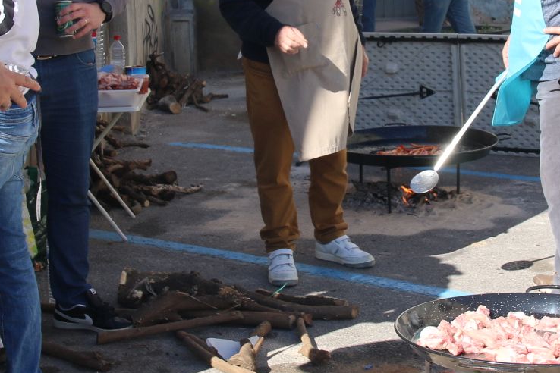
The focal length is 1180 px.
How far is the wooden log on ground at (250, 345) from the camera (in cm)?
460.2
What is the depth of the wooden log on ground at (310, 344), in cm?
467.6
